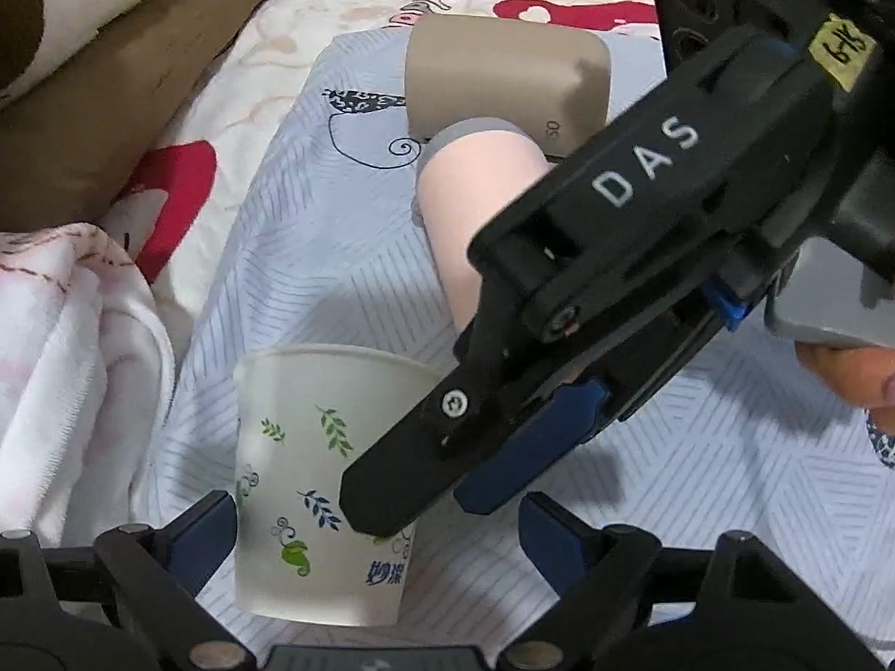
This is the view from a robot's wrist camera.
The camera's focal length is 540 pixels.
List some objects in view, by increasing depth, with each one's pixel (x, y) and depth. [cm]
white paper cup: [306, 413]; 15.2 cm
beige cylinder: [472, 170]; 19.7 cm
beige cylinder: [551, 82]; 22.7 cm

